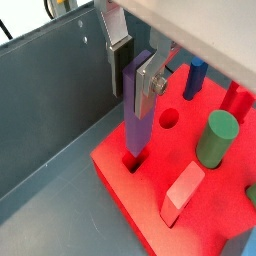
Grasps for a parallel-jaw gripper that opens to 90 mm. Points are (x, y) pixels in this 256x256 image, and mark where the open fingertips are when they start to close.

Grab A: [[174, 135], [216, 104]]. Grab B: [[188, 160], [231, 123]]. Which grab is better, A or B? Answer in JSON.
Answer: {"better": "B", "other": "slips"}

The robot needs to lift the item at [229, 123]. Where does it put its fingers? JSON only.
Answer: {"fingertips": [[193, 129], [234, 160]]}

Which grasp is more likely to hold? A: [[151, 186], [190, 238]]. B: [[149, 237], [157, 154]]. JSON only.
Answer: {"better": "A", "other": "slips"}

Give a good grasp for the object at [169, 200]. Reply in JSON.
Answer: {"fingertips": [[165, 181], [194, 217]]}

